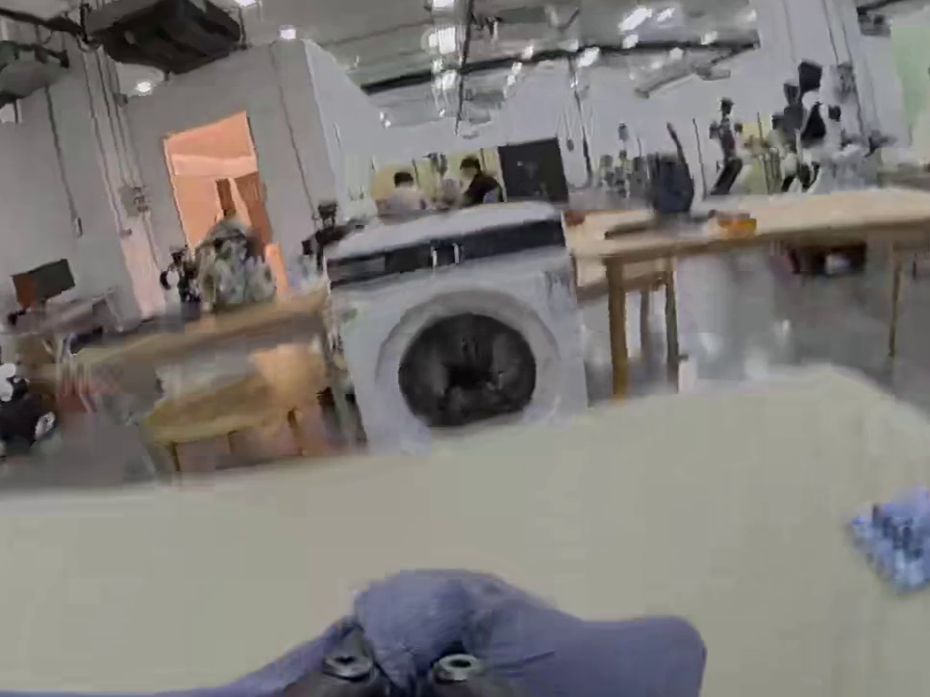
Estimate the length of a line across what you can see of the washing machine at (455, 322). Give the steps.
Physical span ≈ 58.5 cm
Edge pixels: (341, 344), (575, 301)
Span in pixels = √((575 − 341)² + (344 − 301)²) = 238 px
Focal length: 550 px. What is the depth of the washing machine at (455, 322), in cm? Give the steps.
Depth = focal length × physical span / span in pixels = 550 × 58.5 / 238 = 135.2 cm
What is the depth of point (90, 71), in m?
4.893
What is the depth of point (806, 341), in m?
2.308
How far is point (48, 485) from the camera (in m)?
2.588
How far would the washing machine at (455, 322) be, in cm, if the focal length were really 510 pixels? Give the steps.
Depth = focal length × physical span / span in pixels = 510 × 58.5 / 238 = 125.4 cm
